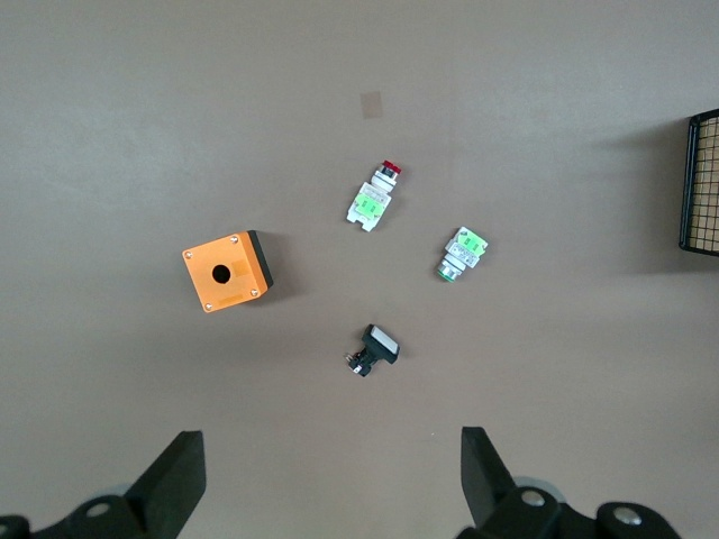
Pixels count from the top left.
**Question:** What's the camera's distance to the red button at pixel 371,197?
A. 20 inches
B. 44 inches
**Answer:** A.

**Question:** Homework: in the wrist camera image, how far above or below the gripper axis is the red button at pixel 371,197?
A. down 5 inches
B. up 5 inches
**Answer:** B.

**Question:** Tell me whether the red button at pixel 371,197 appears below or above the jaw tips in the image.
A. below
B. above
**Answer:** B.

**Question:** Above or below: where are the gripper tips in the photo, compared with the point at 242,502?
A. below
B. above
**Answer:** B.

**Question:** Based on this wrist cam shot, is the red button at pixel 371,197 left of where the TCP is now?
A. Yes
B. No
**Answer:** B.

